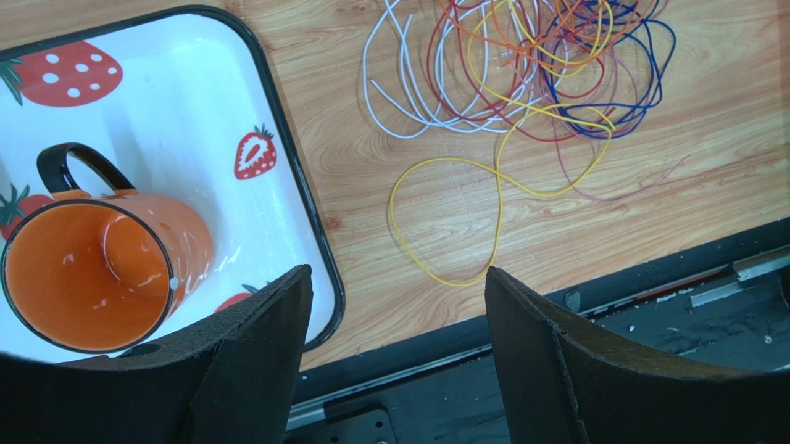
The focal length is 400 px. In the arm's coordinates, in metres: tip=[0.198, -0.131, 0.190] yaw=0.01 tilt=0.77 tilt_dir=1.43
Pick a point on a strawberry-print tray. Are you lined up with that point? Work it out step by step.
Strawberry-print tray: at (149, 87)
Going straight down, the gripper lands at: (368, 222)
Offset right in the image ≈ -0.159 m
Offset up in the image ≈ 0.101 m
Image right, in the arm's axes = (cos(yaw), sin(yaw)) = (cos(0.01), sin(0.01)) = (1.000, 0.010)
Image up, in the arm's axes = (-sin(yaw), cos(yaw)) = (-0.010, 1.000)
Move = offset right * image right + offset up * image up = -0.159 * (1.000, 0.010) + 0.101 * (-0.010, 1.000) = (-0.160, 0.099) m
New position = tip + move = (0.198, -0.131) + (-0.160, 0.099) = (0.038, -0.032) m
Length of the move = sqrt((-0.160)^2 + 0.099^2) = 0.188 m
Lined up (within 0.02 m)? 0.188 >= 0.02, so no
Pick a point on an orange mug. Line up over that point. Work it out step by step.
Orange mug: at (108, 254)
Going straight down, the gripper lands at: (368, 222)
Offset right in the image ≈ -0.191 m
Offset up in the image ≈ -0.021 m
Image right, in the arm's axes = (cos(yaw), sin(yaw)) = (cos(0.01), sin(0.01)) = (1.000, 0.010)
Image up, in the arm's axes = (-sin(yaw), cos(yaw)) = (-0.010, 1.000)
Move = offset right * image right + offset up * image up = -0.191 * (1.000, 0.010) + (-0.021) * (-0.010, 1.000) = (-0.191, -0.023) m
New position = tip + move = (0.198, -0.131) + (-0.191, -0.023) = (0.007, -0.154) m
Length of the move = sqrt((-0.191)^2 + (-0.023)^2) = 0.192 m
Lined up before moving (within 0.02 m)? 0.192 >= 0.02, so no
